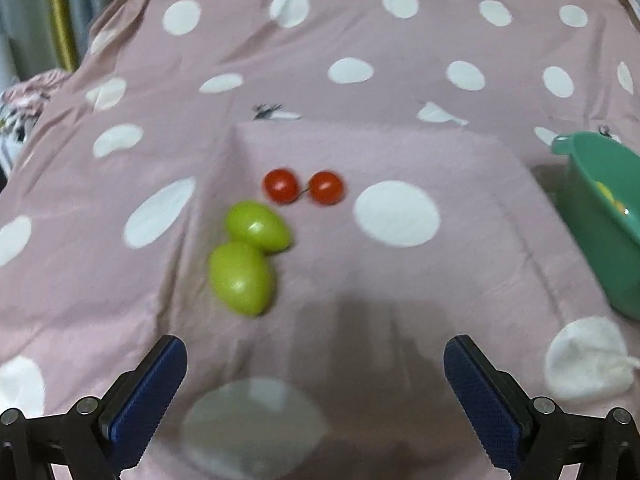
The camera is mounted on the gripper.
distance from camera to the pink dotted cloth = 117 mm
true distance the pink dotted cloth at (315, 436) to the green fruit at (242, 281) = 91 mm
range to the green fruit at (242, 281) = 173 mm
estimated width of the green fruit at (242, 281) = 35 mm
